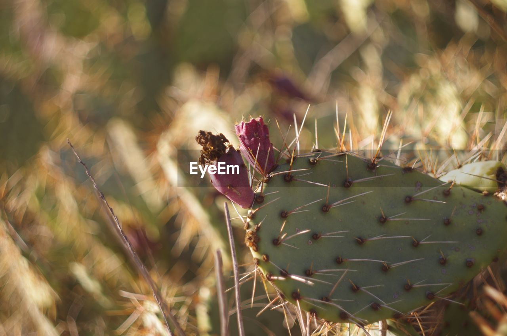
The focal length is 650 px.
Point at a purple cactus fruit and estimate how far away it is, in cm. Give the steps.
Position in the image: (225, 166)
Edges: (202, 130), (249, 206)
Size in the image = sqrt((249 - 202)^2 + (206 - 130)^2) = 89 px
Real size: about 4.8 cm
Depth = focal length * real size / size in the image = 650 * 4.8 / 89 = 35.1 cm
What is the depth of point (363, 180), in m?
0.368
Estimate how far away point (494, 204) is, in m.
0.379
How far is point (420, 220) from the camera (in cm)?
37.2
